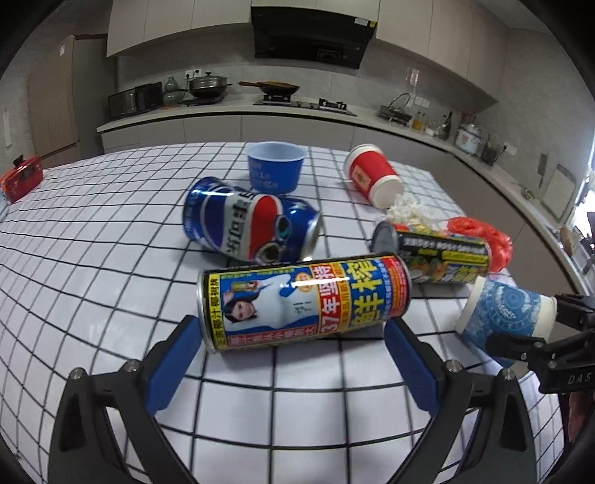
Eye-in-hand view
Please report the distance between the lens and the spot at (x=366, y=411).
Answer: ~11.7 centimeters
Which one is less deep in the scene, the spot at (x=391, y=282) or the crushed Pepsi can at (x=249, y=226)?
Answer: The spot at (x=391, y=282)
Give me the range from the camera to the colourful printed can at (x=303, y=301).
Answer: ~12.2 centimeters
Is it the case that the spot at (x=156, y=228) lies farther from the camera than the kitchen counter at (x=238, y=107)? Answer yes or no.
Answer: No
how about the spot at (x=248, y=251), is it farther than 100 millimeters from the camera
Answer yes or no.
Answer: Yes
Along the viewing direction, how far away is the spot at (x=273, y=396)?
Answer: ~12.3 centimeters
